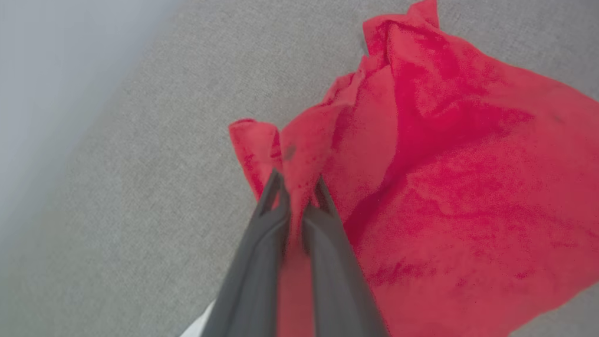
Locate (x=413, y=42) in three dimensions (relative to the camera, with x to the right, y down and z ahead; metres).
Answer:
(0.092, -0.102, 0.223)

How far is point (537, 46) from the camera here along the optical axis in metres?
0.219

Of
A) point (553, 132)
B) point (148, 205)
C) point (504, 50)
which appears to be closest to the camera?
point (553, 132)

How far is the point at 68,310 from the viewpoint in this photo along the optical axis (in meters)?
0.273

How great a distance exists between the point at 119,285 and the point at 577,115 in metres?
0.390

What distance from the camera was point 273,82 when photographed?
0.856ft

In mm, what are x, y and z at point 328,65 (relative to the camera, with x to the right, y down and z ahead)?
(26, -92, 250)

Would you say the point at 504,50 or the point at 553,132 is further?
the point at 504,50

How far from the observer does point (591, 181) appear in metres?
0.185

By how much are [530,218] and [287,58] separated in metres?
0.231

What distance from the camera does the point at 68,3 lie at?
0.356m

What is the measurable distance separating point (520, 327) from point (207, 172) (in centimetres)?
26.9

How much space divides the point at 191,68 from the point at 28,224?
0.250 metres

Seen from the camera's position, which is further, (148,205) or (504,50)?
(148,205)

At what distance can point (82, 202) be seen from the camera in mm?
297

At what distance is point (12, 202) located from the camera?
44.9cm

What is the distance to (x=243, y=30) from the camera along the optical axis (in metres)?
0.283

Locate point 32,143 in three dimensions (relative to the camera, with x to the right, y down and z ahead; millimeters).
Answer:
(-397, -37, 423)

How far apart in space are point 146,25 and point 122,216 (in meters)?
0.337

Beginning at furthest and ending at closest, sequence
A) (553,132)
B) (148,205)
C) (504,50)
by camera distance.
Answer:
1. (148,205)
2. (504,50)
3. (553,132)

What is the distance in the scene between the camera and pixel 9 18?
318 millimetres

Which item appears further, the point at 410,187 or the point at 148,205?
the point at 148,205

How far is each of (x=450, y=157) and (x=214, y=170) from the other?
0.628 feet
